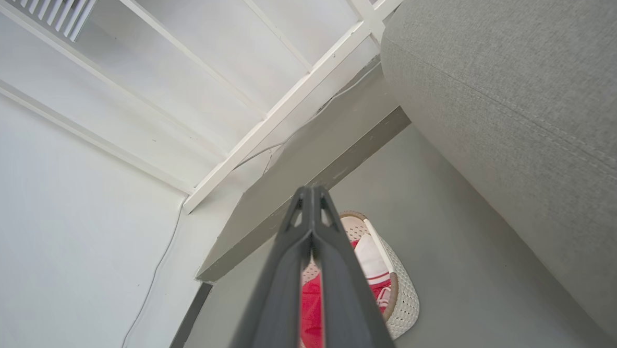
Between the spot at pixel 87,262 and the grey sofa at pixel 516,90, the lens is nearest to the grey sofa at pixel 516,90.
The white railing at pixel 281,116 appears at a camera distance of 77.5 cm.
Depth-wise, of the spot at pixel 448,118 and the spot at pixel 408,273, the nearer is the spot at pixel 448,118.
The real-world distance between the grey sofa at pixel 516,90 and the white railing at pixel 281,116 is approximately 63.7 cm.
From the camera, the spot at pixel 47,112 is more distant than the spot at pixel 485,178 by 39.7 cm.
